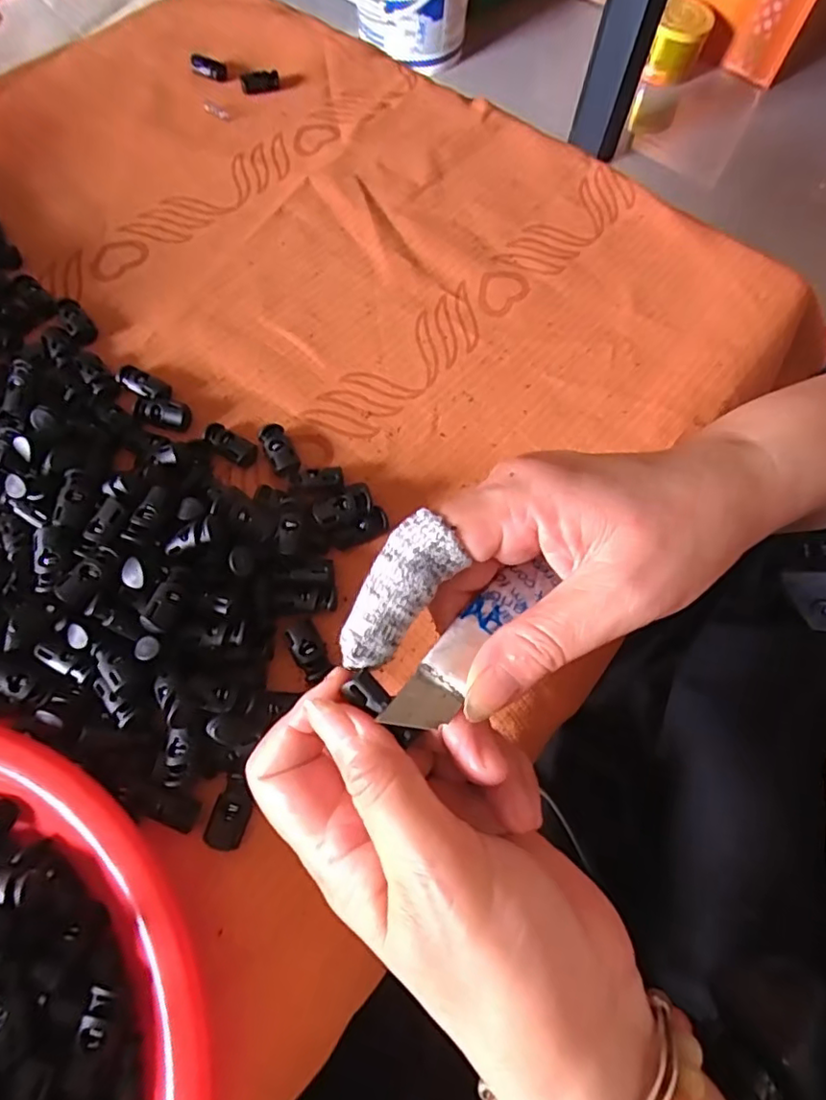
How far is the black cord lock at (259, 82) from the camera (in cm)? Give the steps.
Edges: (241, 85), (279, 78)
Actual span ≈ 2.7 cm
Span in the image = √((279 − 241)² + (85 − 78)²) = 39 px
Focal length ≈ 590 px
Distance = focal length × actual span / span in the image = 590 × 2.7 / 39 = 40.8 cm
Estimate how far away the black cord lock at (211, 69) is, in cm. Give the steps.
Edges: (189, 60), (228, 76)
Actual span ≈ 2.9 cm
Span in the image = √((228 − 189)² + (76 − 60)²) = 42 px
Distance = focal length × actual span / span in the image = 590 × 2.9 / 42 = 40.7 cm
